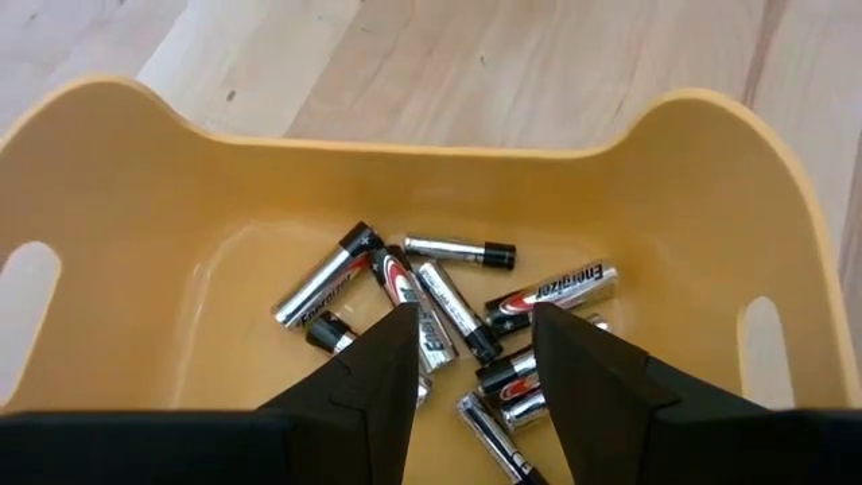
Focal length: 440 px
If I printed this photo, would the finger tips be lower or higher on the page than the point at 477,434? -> higher
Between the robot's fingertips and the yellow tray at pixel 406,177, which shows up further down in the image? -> the robot's fingertips
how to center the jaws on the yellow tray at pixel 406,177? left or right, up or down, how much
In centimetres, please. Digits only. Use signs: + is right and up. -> -2.1, 2.6
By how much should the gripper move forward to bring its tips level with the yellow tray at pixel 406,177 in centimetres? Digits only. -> 5.8
